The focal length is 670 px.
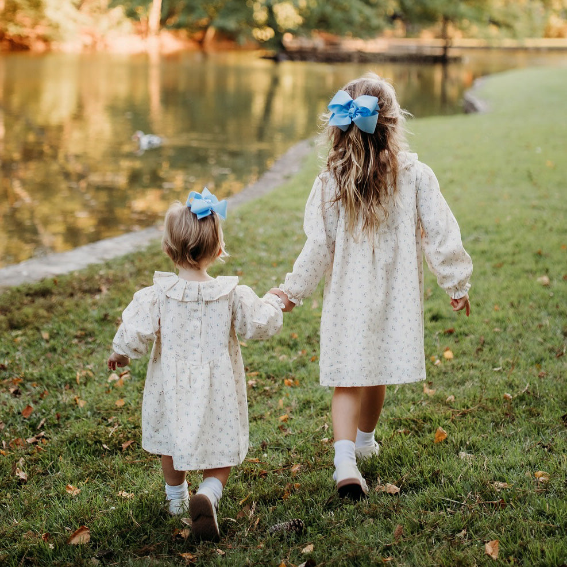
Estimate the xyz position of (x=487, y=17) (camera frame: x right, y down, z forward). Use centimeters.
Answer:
(1403, -1829, 4588)

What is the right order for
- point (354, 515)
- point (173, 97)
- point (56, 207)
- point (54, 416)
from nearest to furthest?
point (354, 515), point (54, 416), point (56, 207), point (173, 97)

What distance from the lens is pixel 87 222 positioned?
26.6 ft

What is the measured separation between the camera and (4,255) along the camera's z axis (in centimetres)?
688

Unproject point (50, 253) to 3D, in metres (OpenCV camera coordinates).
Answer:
(-2.43, -0.31, 6.94)

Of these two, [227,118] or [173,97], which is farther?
[173,97]

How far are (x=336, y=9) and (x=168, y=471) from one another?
40997mm

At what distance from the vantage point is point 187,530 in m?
2.56

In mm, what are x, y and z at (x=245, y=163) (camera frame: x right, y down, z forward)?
(-682, -2128, 11820)

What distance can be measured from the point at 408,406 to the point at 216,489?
137 cm

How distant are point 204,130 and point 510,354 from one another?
12.0m

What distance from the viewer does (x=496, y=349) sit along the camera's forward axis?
4168 millimetres

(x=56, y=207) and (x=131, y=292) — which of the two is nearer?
(x=131, y=292)

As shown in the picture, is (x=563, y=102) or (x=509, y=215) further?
(x=563, y=102)

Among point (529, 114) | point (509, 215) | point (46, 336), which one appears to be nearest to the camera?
point (46, 336)

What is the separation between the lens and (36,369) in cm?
422

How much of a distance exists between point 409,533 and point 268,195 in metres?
6.65

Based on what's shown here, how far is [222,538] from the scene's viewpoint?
2508 mm

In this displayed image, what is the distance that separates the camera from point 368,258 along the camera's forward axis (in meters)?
2.67

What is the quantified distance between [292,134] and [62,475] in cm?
1247

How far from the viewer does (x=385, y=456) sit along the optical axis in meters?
2.97

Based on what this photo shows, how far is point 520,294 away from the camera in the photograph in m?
5.01

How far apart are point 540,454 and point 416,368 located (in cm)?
70
